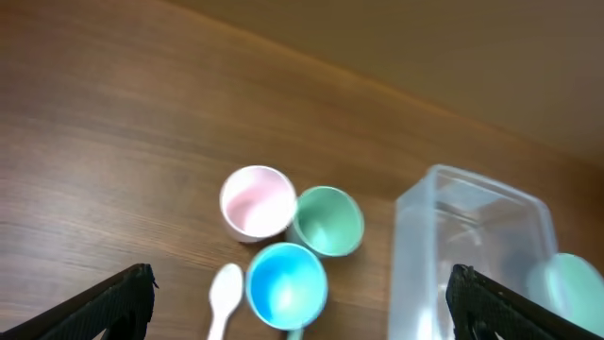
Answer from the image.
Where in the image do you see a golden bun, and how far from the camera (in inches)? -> I can't answer that: there isn't a golden bun in the photo.
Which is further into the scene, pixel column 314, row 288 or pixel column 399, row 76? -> Pixel column 399, row 76, it's more distant.
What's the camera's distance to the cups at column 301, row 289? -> Around 12.6 in.
